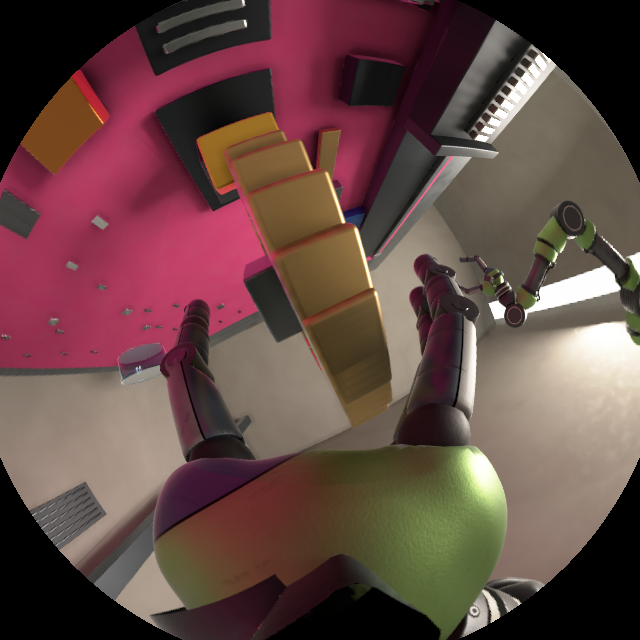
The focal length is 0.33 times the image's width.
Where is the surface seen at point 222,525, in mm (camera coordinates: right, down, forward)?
(-16, 33, 19)

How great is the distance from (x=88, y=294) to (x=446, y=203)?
284.7 centimetres

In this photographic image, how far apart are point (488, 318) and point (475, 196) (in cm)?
136.9

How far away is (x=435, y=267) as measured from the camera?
96mm

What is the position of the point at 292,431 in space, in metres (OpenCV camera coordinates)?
(-0.237, 0.960, 1.623)

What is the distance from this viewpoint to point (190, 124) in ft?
0.317

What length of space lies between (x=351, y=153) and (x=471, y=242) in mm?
2417

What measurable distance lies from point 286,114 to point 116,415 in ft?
3.618

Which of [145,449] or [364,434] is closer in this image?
[145,449]

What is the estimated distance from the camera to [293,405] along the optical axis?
165.6 centimetres

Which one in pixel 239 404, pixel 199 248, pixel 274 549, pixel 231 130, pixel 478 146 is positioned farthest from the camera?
pixel 239 404

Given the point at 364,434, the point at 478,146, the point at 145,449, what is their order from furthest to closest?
1. the point at 364,434
2. the point at 145,449
3. the point at 478,146

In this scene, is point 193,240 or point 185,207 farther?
point 193,240

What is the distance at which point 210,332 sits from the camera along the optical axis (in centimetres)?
74.8

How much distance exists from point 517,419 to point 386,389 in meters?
1.176

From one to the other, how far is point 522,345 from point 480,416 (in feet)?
2.776

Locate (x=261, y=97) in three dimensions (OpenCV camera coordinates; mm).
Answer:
(-51, -194, 103)

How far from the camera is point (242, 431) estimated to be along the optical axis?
1349 mm

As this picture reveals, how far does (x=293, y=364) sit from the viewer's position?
1.702 meters

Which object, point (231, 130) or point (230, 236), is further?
point (230, 236)

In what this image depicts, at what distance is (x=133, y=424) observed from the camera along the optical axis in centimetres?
59.5

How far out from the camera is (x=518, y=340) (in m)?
1.226

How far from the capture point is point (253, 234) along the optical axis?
33.4cm
